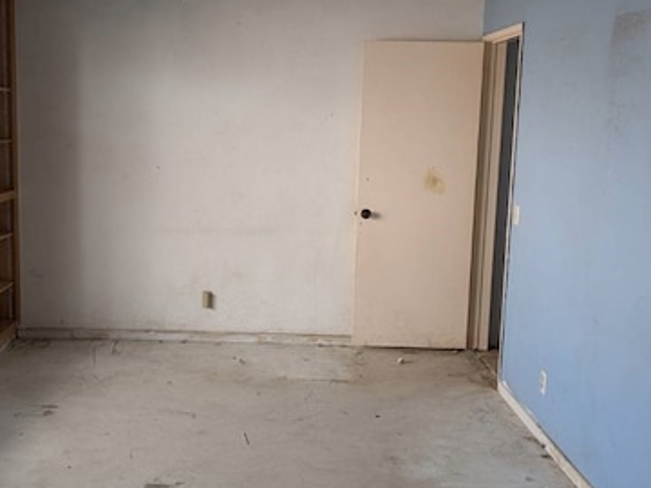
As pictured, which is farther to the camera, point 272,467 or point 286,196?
point 286,196

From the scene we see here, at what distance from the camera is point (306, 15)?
17.2 feet

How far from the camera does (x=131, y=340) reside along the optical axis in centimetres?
548

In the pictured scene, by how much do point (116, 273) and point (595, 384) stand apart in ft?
10.9

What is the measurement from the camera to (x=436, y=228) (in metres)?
5.38

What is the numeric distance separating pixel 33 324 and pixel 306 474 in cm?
275

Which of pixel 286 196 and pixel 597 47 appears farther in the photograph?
pixel 286 196

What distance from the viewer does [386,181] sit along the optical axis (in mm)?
5331

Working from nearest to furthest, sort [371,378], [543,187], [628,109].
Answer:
[628,109], [543,187], [371,378]

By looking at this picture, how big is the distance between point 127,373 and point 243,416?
100cm

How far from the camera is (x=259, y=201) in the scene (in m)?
5.45

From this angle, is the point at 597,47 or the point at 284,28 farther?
the point at 284,28

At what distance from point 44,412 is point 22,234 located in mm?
1681

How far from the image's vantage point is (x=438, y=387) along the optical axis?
4792mm

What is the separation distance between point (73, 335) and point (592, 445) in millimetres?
3522

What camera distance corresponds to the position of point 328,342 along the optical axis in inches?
219

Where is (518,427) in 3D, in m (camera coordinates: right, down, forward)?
(0.99, 0.95, 4.21)

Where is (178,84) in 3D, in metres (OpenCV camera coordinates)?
(-0.99, -1.07, 5.28)

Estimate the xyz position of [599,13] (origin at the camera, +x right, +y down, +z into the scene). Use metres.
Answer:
(1.13, -0.96, 3.39)

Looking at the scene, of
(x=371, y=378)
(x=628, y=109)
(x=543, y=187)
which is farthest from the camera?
(x=371, y=378)

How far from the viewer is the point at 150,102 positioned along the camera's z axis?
5286mm

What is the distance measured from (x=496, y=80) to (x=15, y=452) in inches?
144

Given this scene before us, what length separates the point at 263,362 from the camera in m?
5.15
